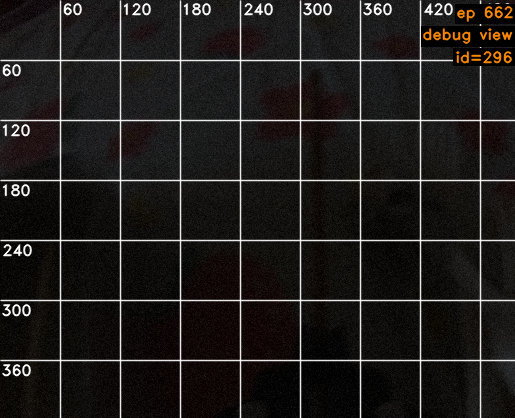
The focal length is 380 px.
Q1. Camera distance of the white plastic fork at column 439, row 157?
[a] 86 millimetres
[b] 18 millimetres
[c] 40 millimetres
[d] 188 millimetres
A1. d

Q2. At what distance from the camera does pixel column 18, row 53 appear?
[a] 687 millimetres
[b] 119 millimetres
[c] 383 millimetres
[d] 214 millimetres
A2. c

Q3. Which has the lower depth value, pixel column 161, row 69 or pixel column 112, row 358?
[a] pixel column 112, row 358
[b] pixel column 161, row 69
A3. a

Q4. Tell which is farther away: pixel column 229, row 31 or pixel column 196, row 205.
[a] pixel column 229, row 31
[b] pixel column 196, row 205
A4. a

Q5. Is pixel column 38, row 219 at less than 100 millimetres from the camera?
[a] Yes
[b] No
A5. b

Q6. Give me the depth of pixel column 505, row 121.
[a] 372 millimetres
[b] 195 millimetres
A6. b

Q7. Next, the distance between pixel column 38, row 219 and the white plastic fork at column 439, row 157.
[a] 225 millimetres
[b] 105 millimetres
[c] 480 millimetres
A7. a

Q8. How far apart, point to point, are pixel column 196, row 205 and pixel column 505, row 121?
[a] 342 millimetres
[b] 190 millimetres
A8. b

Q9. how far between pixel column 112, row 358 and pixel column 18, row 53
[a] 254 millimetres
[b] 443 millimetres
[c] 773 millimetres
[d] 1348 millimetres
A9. b

